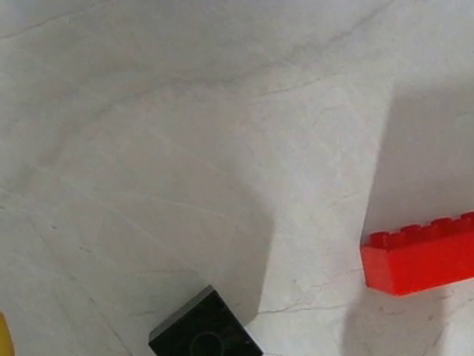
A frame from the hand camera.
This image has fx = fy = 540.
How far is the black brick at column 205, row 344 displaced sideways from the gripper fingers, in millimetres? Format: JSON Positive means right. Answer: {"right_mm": -26}
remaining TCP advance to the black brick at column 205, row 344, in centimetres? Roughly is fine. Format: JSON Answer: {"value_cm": 8}
